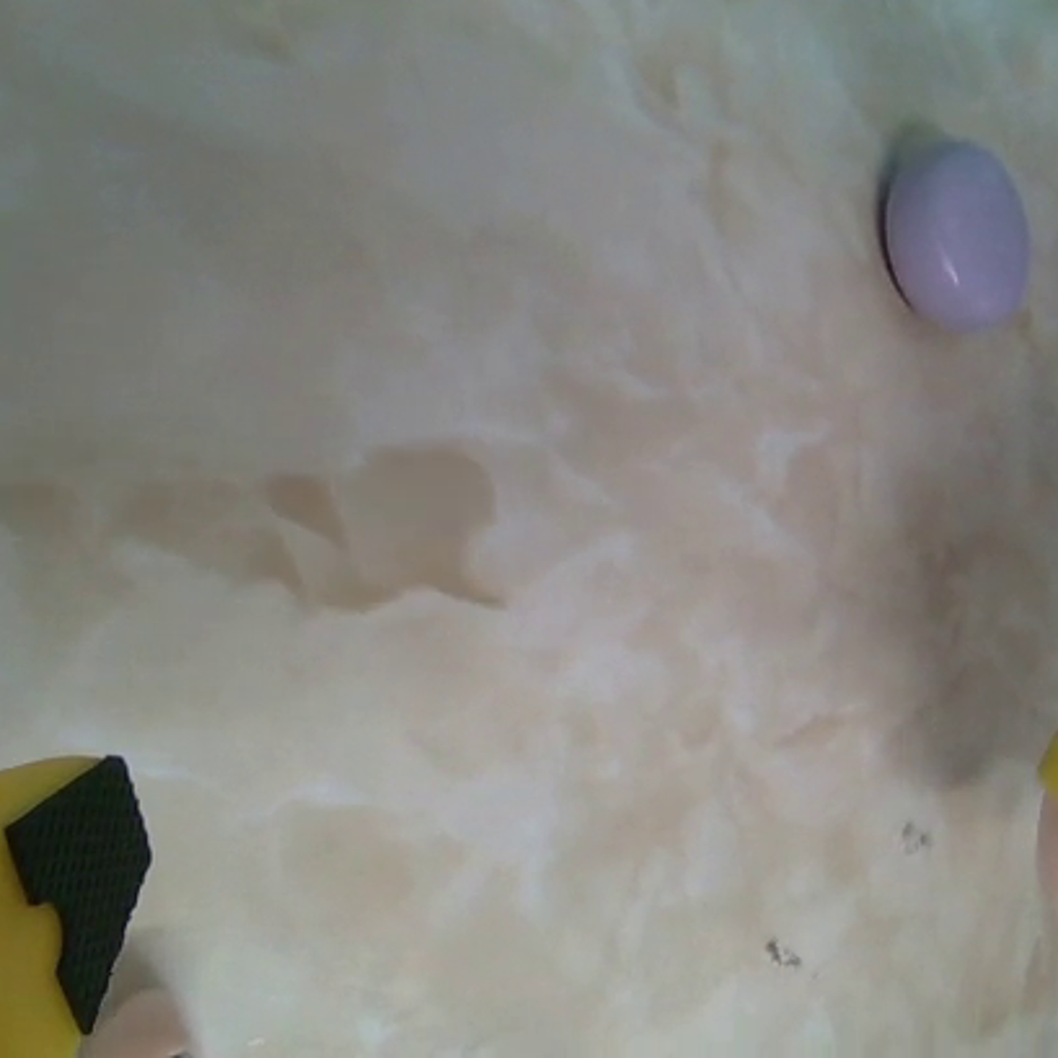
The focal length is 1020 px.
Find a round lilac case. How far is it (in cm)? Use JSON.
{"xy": [955, 231], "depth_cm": 24.7}
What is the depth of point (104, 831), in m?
0.090
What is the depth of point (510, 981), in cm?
17.0
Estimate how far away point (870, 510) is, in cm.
24.8
